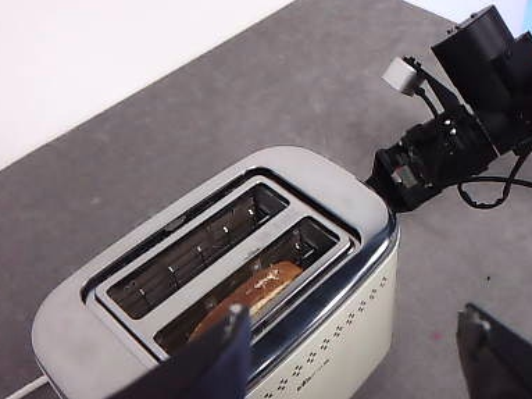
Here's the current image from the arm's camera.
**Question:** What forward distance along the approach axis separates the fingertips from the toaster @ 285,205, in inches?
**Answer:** 13.5 in

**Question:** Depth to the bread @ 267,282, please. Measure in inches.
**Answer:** 17.5 in

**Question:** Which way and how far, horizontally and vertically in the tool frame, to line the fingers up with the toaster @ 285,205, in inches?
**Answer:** 2.2 in to the left / 4.1 in down

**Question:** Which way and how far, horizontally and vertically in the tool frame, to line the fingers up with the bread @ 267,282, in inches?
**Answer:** 2.5 in to the left / 5.5 in down

